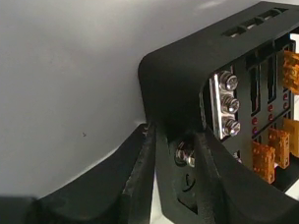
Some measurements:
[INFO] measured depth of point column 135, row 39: 140 millimeters
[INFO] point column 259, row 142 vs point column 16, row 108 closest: point column 16, row 108
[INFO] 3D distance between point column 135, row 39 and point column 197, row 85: 32 millimeters
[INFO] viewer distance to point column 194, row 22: 157 millimeters
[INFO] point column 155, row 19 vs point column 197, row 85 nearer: point column 197, row 85
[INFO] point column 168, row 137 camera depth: 148 millimeters
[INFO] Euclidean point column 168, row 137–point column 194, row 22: 49 millimeters
